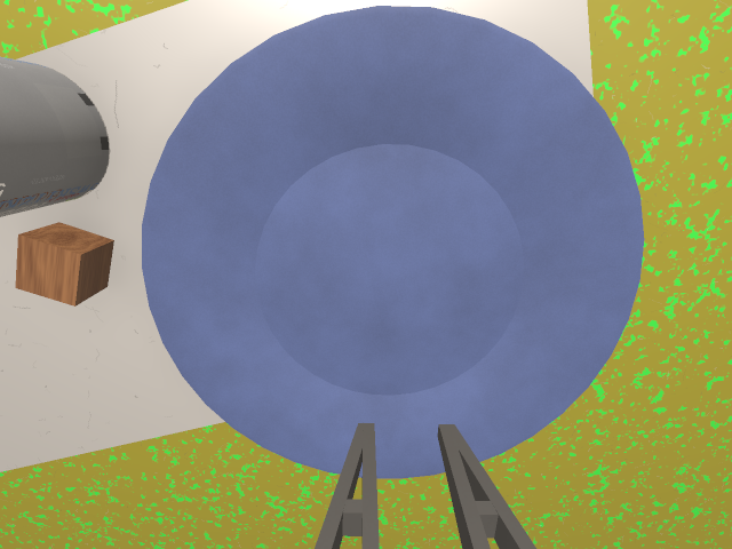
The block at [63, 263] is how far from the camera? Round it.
20 cm

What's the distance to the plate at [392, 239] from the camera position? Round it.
22 cm

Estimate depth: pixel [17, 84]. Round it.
15 cm

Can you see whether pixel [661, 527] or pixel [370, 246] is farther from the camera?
Pixel [661, 527]

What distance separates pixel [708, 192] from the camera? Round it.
21 cm

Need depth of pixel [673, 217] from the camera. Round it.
22 cm

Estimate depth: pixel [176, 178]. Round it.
19 cm

